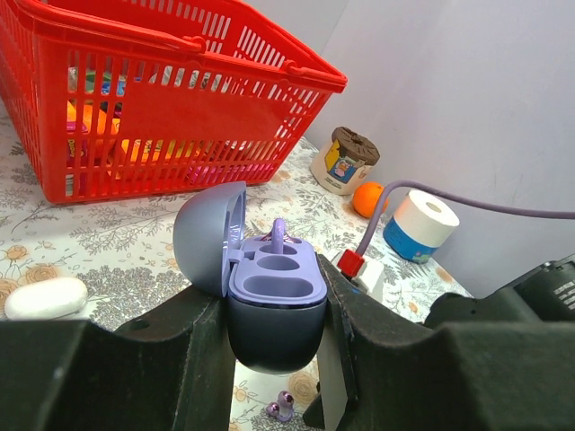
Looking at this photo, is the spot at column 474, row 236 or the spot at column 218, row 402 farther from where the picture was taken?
the spot at column 474, row 236
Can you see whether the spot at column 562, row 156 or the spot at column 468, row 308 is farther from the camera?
the spot at column 562, row 156
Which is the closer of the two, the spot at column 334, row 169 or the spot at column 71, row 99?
the spot at column 71, row 99
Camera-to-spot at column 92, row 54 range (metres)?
roughly 0.320 m
